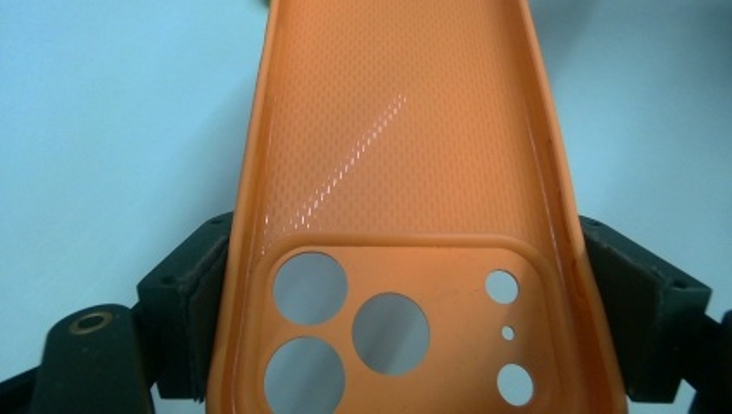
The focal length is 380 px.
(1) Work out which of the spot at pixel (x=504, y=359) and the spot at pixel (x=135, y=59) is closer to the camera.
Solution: the spot at pixel (x=504, y=359)
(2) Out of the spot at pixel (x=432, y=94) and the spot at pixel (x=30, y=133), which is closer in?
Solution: the spot at pixel (x=432, y=94)
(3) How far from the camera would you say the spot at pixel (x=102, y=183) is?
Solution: 7.0 inches
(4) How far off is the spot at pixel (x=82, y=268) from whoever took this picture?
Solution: 6.4 inches
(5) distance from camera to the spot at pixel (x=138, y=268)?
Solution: 6.4 inches
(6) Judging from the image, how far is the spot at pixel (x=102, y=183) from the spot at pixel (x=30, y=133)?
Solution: 2.0 inches
